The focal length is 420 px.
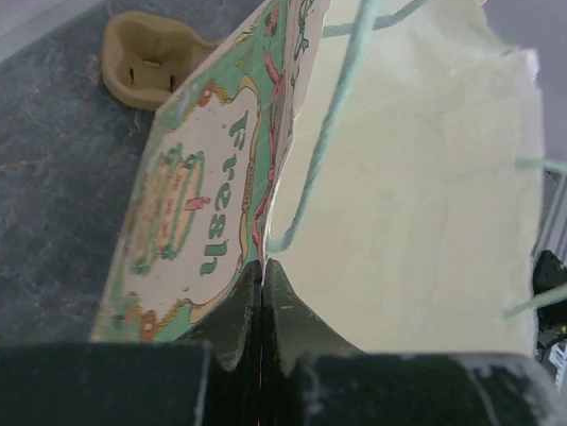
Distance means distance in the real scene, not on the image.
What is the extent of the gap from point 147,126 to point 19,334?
0.797ft

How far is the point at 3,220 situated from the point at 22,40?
0.646ft

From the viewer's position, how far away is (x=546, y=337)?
0.65m

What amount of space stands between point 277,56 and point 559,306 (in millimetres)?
674

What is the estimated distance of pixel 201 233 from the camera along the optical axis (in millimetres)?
138

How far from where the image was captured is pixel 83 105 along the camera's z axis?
0.43 metres

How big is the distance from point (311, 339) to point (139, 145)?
418 millimetres

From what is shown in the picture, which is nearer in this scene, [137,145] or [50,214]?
[50,214]

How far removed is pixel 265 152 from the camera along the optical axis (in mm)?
117

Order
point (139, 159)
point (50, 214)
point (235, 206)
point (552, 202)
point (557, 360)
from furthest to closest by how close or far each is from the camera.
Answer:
point (552, 202) > point (557, 360) > point (139, 159) > point (50, 214) > point (235, 206)

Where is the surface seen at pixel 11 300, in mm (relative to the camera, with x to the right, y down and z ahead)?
(-244, 78, 360)

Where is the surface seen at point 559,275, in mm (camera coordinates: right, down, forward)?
(463, 105, 711)

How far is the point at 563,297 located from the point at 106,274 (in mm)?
631

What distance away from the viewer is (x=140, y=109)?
18.23 inches

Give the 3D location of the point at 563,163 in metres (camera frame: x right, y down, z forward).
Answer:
(0.544, -0.097, 0.824)

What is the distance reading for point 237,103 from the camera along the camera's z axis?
0.477ft

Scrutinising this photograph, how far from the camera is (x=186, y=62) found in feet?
1.52

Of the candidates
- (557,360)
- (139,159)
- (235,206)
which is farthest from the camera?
(557,360)

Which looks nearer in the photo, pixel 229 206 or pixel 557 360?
pixel 229 206

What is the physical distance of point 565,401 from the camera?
652mm

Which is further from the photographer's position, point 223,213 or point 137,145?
point 137,145

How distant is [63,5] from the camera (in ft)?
1.51

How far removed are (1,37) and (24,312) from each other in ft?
0.93
